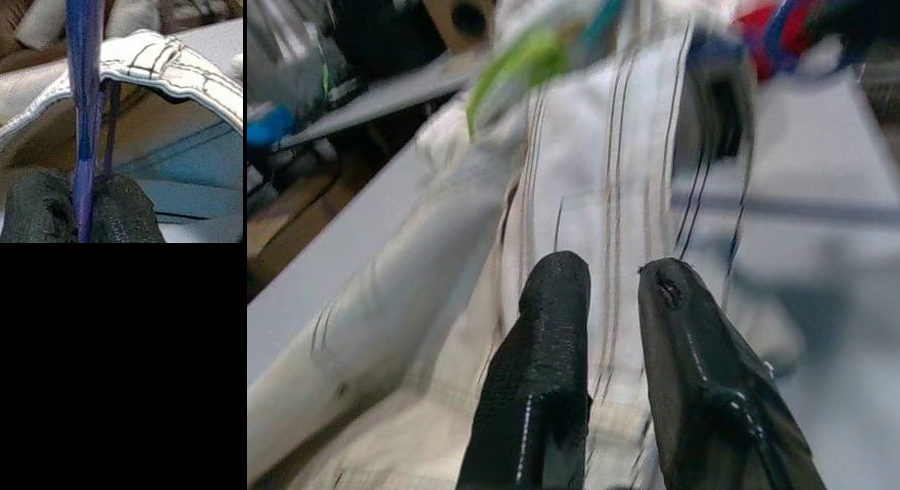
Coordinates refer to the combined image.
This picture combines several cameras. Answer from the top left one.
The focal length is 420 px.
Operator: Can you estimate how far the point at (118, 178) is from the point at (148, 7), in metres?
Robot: About 1.267 m.
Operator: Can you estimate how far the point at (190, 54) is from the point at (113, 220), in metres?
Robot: About 0.097 m.
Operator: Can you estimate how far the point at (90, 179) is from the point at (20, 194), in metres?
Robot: About 0.015 m.
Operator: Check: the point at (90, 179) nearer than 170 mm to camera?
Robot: Yep.
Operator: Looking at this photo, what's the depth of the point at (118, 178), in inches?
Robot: About 3.5 in.
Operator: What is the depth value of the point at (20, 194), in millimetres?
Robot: About 77 mm.
